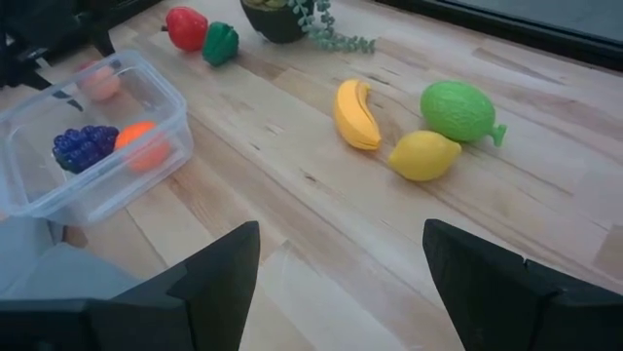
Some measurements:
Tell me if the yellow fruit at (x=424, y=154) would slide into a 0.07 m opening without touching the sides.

Yes.

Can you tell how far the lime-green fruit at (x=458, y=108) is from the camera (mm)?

The lime-green fruit at (x=458, y=108) is at a depth of 279 mm.

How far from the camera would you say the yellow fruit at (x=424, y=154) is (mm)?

In this image, the depth of the yellow fruit at (x=424, y=154) is roughly 262 mm.

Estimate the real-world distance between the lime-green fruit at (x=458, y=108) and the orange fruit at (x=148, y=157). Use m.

The real-world distance between the lime-green fruit at (x=458, y=108) and the orange fruit at (x=148, y=157) is approximately 0.286 m.

